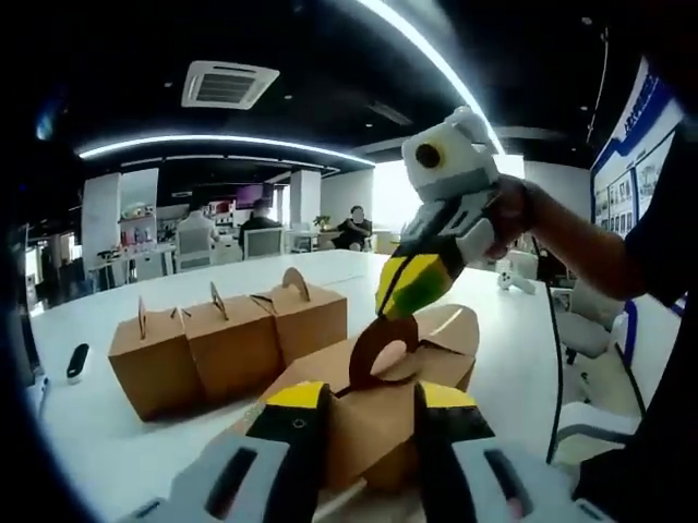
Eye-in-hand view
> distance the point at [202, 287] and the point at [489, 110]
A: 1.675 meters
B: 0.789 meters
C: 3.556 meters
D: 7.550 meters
C
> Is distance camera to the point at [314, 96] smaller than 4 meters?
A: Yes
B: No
A
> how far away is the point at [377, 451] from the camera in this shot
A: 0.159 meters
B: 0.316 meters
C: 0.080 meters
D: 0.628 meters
C
